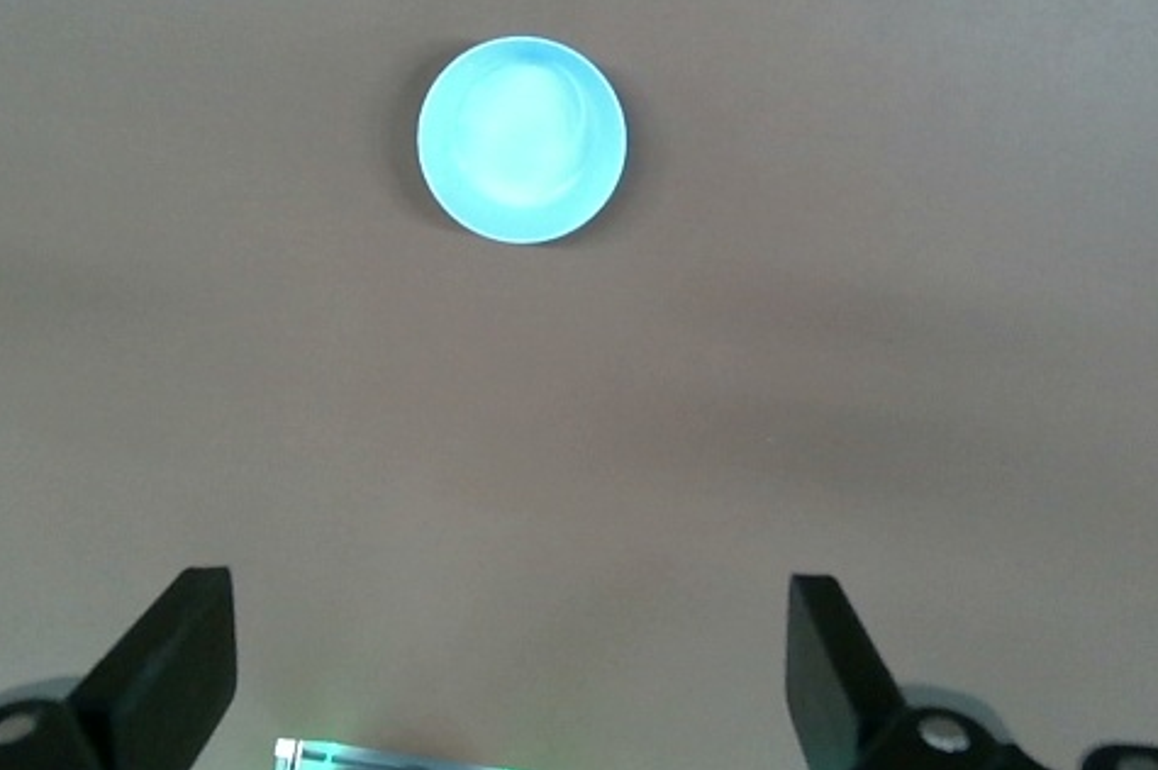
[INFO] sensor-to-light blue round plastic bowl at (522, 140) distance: 583 millimetres
